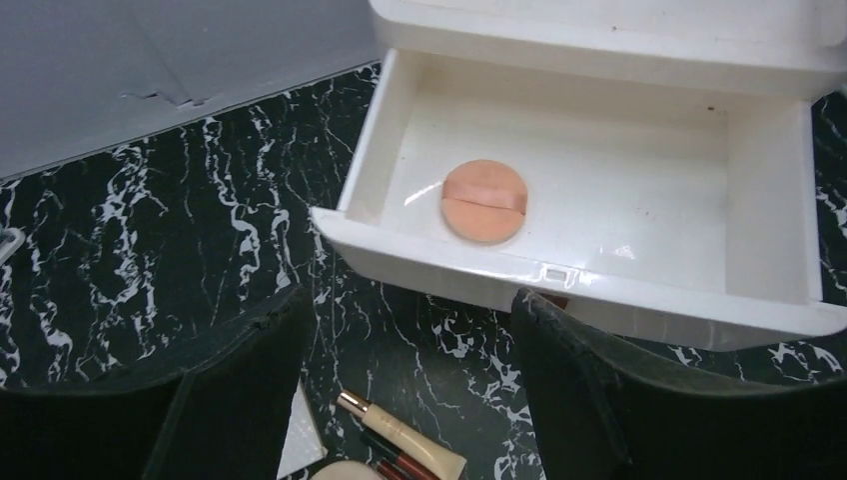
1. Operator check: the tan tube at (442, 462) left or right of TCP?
right
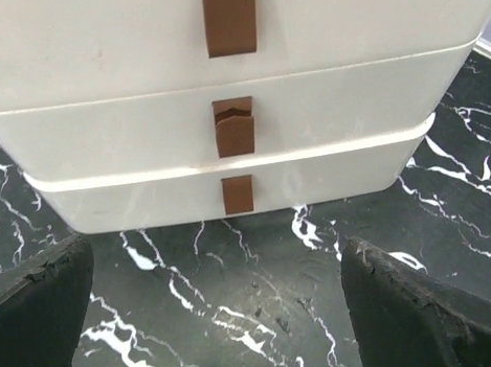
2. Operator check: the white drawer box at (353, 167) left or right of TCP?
right
